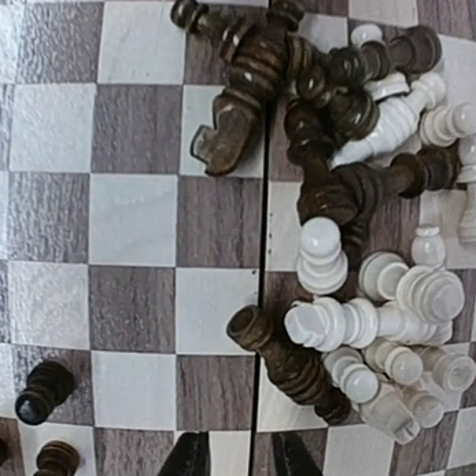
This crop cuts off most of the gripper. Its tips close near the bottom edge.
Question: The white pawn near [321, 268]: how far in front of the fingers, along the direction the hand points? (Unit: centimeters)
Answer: 5.1 cm.

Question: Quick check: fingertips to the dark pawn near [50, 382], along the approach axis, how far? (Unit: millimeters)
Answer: 42 mm.

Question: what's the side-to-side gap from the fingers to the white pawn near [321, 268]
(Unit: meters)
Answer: Right 0.024 m.

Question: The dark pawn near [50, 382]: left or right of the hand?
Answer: Left.

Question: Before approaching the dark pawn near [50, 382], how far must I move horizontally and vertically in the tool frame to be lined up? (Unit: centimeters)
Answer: Left 6.3 cm / down 2.3 cm.

